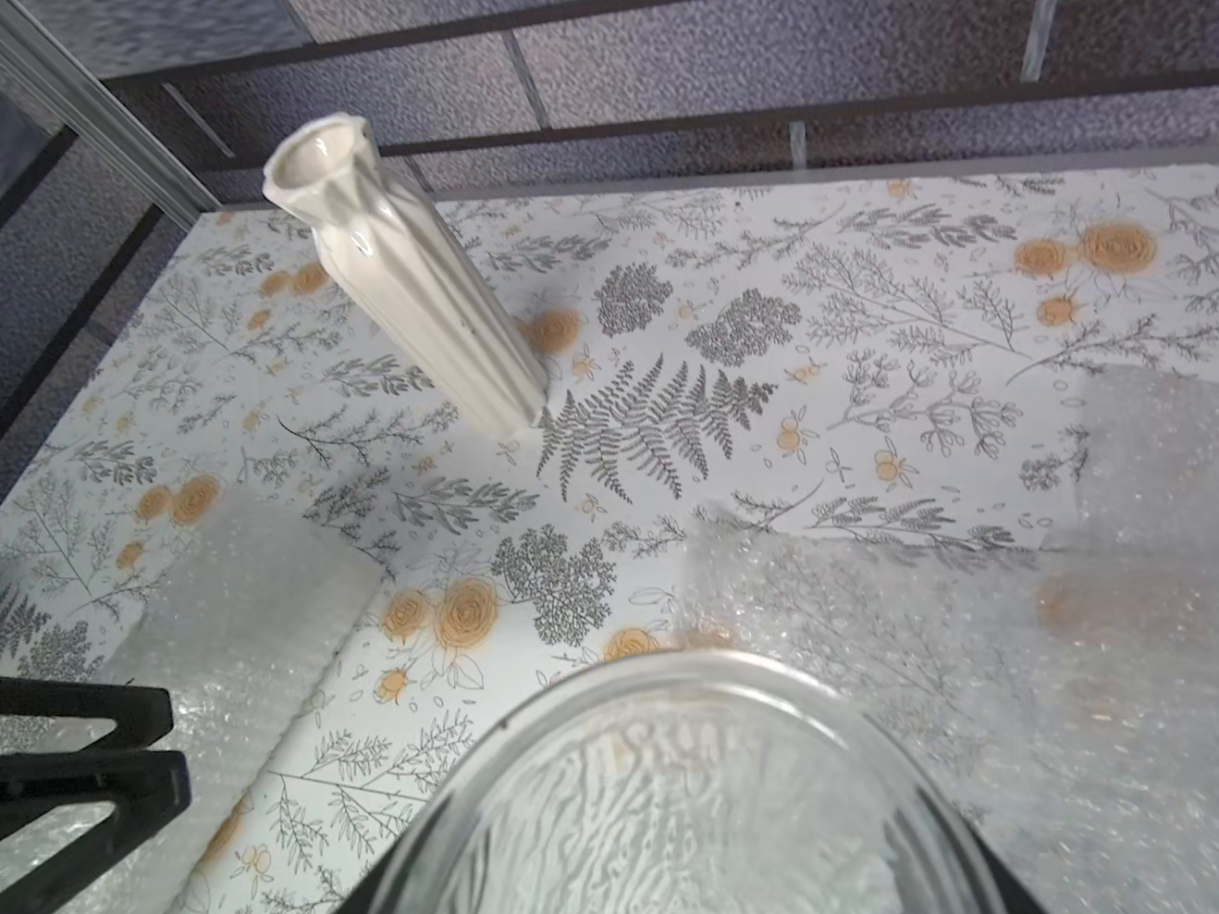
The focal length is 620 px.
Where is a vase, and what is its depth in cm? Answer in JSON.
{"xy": [396, 263], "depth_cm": 30.2}
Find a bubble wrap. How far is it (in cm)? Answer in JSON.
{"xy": [248, 621], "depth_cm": 31.7}
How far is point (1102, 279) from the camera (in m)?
0.361
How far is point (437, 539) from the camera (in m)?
0.393
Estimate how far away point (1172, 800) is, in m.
0.240
